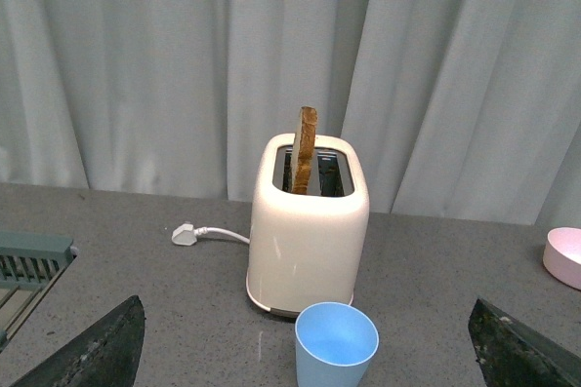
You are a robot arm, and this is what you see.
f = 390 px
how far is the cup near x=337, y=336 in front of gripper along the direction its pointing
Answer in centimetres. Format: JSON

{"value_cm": 22.6}

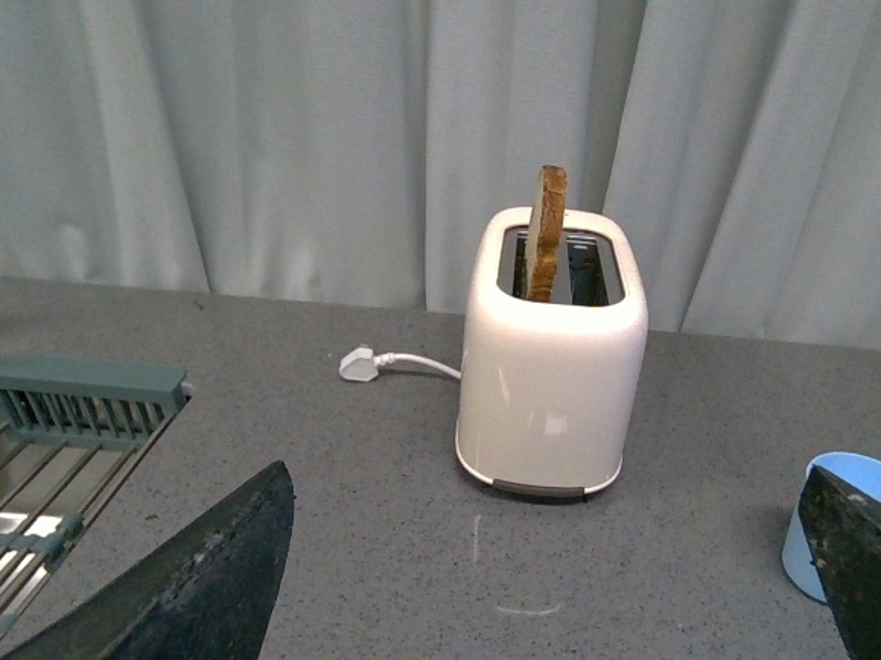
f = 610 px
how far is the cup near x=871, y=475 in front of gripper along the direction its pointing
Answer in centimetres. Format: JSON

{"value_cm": 25.0}

